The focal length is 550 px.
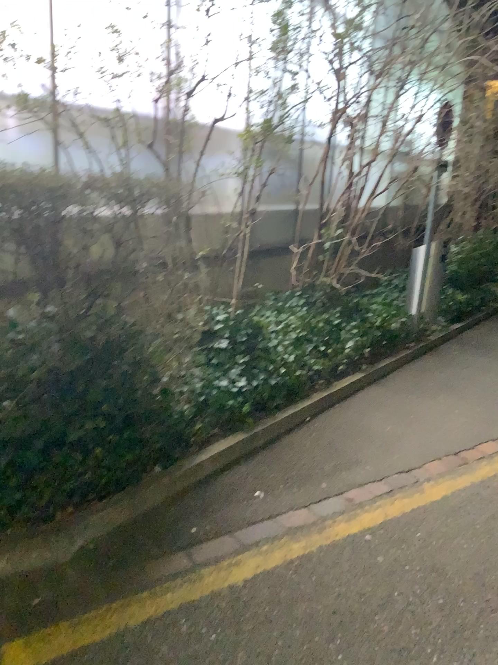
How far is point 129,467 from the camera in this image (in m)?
2.62

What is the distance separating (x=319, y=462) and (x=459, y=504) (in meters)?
0.75

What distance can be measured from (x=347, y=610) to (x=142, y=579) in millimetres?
783

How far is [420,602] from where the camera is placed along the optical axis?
83.0 inches

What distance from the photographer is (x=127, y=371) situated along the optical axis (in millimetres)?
2479

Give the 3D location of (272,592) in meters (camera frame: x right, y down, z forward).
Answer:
(0.09, 1.02, 2.11)

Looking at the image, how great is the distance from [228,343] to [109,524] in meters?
1.52

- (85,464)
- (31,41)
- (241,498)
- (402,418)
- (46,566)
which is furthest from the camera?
(402,418)

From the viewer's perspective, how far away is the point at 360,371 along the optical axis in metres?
4.40

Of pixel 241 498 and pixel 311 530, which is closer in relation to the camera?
pixel 311 530

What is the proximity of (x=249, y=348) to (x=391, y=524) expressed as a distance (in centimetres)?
153

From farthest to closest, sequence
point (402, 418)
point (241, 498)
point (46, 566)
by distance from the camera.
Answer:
1. point (402, 418)
2. point (241, 498)
3. point (46, 566)

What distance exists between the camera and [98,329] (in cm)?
226

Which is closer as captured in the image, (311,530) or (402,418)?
(311,530)

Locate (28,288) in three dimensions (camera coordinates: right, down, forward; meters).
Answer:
(-0.82, -0.14, 2.06)

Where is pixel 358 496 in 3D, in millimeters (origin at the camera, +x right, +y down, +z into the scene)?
(563, 874, 2824)

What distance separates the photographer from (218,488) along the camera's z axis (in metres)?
2.77

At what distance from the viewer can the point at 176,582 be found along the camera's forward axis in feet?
6.97

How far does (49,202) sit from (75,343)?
21.7 inches

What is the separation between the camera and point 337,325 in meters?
4.68

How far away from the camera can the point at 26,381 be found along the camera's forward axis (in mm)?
2154

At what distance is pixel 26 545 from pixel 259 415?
162 cm

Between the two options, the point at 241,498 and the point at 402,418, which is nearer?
the point at 241,498
